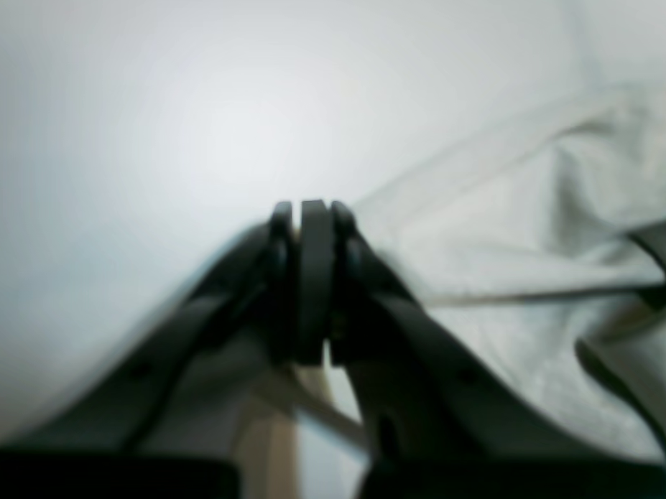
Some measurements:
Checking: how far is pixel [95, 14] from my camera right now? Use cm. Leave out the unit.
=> 10.9
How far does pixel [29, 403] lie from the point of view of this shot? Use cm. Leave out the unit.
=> 9.1
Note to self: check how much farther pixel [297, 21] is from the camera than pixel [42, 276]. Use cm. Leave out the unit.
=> 4.1
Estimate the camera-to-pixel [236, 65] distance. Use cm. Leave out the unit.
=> 12.5
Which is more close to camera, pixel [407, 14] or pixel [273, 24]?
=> pixel [273, 24]
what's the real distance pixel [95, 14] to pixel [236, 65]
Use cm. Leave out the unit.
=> 4.2
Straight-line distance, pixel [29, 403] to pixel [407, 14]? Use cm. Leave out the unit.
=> 18.4
